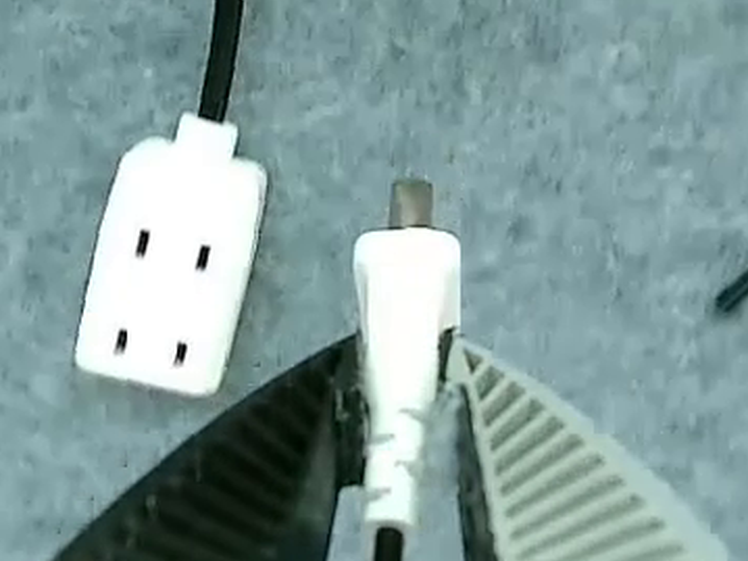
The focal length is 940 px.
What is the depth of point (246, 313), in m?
0.21
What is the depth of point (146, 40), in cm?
19.2
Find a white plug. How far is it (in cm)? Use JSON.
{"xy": [173, 253], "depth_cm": 18.4}
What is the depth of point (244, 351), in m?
0.21
